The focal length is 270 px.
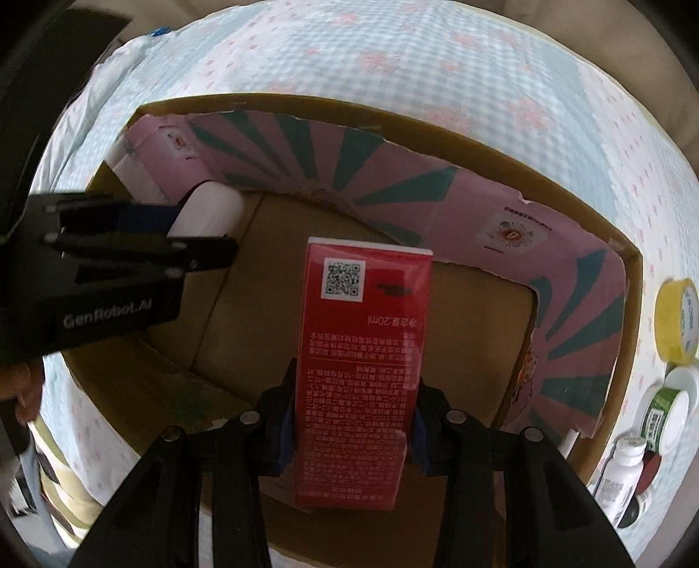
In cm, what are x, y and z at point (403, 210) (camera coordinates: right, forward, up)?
(2.6, 12.8, 4.2)

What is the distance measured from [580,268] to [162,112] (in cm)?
24.8

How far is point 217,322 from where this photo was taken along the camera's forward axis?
172mm

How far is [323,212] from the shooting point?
0.174m

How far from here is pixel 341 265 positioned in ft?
0.280

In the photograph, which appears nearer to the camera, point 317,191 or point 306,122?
point 306,122

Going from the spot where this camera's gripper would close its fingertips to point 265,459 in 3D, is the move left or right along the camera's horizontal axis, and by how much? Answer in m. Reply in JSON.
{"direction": "left", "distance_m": 0.025}

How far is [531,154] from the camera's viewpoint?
0.169m

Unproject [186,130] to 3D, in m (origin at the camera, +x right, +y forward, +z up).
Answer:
(-0.101, 0.119, 0.100)

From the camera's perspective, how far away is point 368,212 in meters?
0.148

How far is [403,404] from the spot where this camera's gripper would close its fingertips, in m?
0.047

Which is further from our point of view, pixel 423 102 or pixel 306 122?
pixel 423 102

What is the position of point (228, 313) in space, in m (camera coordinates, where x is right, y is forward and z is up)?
(-0.085, 0.172, -0.013)

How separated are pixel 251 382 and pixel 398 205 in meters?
0.141

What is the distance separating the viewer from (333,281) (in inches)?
3.36

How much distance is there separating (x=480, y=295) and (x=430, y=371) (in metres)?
0.057

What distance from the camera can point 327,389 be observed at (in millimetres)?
85

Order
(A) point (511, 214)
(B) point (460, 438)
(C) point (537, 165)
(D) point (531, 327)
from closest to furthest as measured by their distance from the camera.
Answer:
(B) point (460, 438), (A) point (511, 214), (D) point (531, 327), (C) point (537, 165)

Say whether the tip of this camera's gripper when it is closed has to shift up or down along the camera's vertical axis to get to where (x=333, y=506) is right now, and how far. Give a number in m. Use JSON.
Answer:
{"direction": "down", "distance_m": 0.049}

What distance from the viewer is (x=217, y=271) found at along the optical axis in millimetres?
178

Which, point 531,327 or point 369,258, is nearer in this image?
point 369,258

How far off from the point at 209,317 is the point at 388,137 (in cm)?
16.3

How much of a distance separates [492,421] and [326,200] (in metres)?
0.178

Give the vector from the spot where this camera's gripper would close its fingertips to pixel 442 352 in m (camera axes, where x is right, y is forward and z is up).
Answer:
(0.054, 0.025, 0.001)

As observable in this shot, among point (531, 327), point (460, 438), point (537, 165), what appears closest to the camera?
point (460, 438)

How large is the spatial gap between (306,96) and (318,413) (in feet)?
0.392

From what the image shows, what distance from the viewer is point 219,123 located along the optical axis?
0.357 ft
